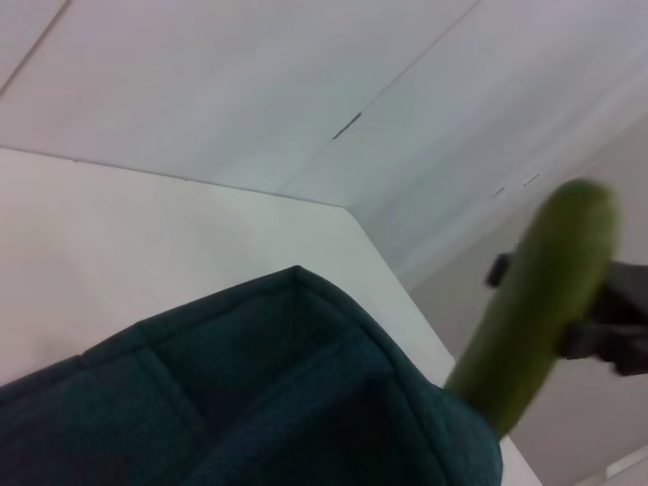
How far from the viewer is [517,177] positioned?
138.8 centimetres

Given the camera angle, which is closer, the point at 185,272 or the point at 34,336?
the point at 34,336

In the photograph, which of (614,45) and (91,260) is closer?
(91,260)

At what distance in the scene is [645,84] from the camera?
1293 millimetres

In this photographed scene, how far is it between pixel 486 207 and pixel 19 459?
131.1 cm

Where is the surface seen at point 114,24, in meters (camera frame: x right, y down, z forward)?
(-0.134, -0.146, 0.410)

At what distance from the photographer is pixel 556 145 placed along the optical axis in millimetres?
1331

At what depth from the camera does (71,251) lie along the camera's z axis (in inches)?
17.28

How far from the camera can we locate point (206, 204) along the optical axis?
631 mm

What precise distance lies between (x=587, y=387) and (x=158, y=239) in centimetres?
154.0

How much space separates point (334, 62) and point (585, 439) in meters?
1.554

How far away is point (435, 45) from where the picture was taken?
0.668 meters

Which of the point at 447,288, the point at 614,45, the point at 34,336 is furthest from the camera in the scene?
the point at 447,288

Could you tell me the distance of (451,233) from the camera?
4.955ft

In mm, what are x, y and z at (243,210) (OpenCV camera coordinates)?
(-83, -40, 686)

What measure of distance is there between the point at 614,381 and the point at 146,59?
1.643 meters

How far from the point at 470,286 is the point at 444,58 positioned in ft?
3.821

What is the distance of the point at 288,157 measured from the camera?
703 mm

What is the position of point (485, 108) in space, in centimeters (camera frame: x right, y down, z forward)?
(24.6, -20.2, 91.2)

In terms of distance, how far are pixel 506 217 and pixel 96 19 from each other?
57.38 inches

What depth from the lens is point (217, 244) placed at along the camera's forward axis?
0.597 m

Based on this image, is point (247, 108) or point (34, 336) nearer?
point (34, 336)

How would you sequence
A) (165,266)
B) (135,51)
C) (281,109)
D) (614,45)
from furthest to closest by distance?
(614,45)
(281,109)
(165,266)
(135,51)
